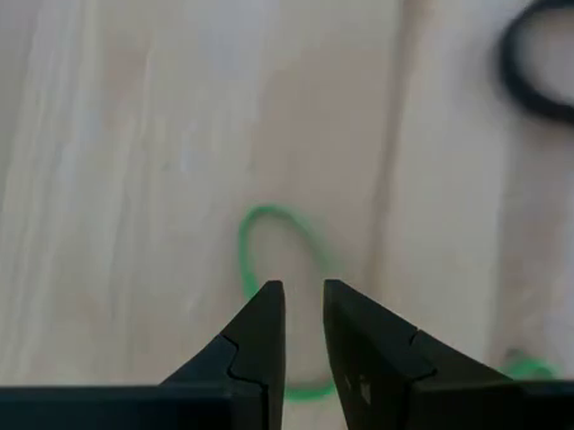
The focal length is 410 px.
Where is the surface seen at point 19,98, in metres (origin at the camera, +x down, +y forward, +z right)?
(-0.045, 0.151, -0.102)

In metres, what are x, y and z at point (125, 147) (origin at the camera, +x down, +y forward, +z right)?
(-0.025, 0.151, -0.061)

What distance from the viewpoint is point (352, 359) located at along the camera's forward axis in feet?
0.27

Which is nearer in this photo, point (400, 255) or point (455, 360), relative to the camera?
point (455, 360)

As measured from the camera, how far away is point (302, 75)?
156 mm

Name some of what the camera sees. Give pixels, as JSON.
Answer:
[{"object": "green rubber band", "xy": [282, 247]}]

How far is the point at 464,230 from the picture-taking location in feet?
0.51

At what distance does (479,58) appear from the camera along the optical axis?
0.16 m

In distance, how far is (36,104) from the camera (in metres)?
0.15

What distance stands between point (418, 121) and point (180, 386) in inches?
5.63

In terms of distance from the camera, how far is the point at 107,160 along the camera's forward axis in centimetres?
15.0

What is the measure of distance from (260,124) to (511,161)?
0.307 ft

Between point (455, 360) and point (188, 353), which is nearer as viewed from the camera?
point (455, 360)

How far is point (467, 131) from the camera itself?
0.514 feet

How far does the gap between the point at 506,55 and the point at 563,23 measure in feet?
0.08

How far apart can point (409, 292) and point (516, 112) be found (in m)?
0.08

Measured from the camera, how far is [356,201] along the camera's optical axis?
0.15m
